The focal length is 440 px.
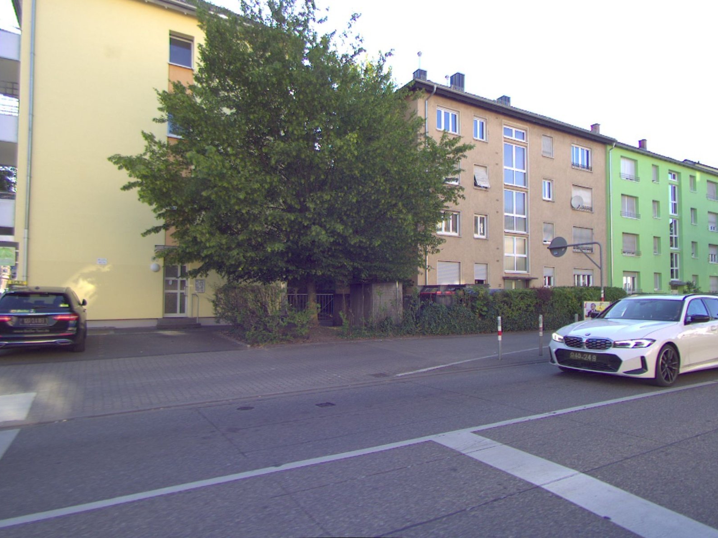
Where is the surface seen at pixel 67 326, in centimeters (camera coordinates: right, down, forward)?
(-615, 116, 920)

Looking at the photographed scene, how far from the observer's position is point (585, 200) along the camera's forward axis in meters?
31.2

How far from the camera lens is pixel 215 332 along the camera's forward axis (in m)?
13.1

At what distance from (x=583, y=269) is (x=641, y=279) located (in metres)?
6.84

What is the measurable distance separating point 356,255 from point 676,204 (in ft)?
116

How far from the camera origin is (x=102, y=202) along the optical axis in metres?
15.8

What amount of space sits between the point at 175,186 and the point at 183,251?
1.68m

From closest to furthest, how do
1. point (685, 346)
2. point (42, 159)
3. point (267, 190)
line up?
point (685, 346)
point (267, 190)
point (42, 159)

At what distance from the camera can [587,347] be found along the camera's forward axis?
25.5 ft

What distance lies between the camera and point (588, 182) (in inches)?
1231

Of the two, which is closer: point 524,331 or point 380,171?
point 380,171

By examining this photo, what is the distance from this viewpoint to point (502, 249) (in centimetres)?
2676

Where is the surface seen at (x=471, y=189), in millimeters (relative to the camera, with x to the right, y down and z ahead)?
(6462, -4388, 25436)

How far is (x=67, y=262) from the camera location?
49.8 feet

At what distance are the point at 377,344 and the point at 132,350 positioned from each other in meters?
5.77

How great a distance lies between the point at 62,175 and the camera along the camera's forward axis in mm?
15190

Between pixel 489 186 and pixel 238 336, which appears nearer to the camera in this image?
pixel 238 336

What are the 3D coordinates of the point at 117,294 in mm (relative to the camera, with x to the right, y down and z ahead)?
(-8793, 906, 15952)

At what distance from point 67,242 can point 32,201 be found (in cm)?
164

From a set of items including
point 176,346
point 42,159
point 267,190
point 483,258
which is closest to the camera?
point 176,346

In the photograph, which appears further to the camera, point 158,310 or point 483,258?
point 483,258

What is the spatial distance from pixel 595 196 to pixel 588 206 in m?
1.08

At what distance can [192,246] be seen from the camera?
437 inches
